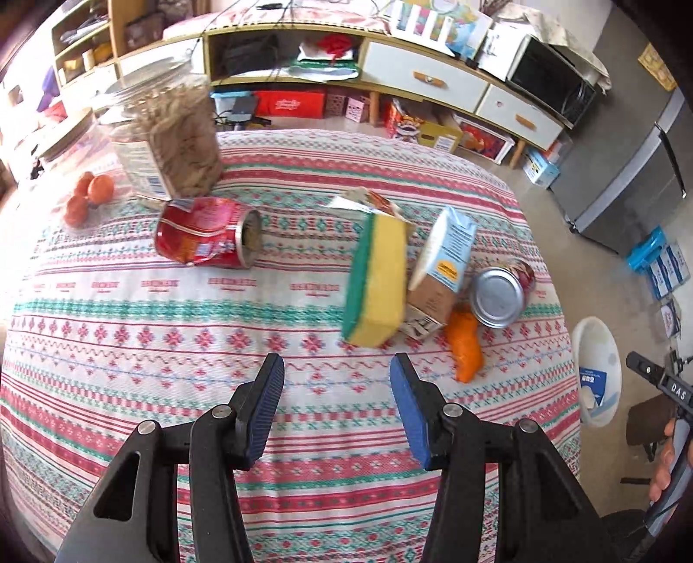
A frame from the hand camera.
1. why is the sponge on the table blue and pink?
it's not, it's yellow and green
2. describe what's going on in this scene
a two-fingered gripper is reaching over a table covered with a patterned cloth. on the table are a dented red can, a sponge, a carton, a tin, an orange item and some clear containers. behind it there's a low cabinet with white drawers, and a grey fridge stands off to the right.
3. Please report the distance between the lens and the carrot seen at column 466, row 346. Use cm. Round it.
~20 cm
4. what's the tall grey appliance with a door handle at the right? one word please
fridge
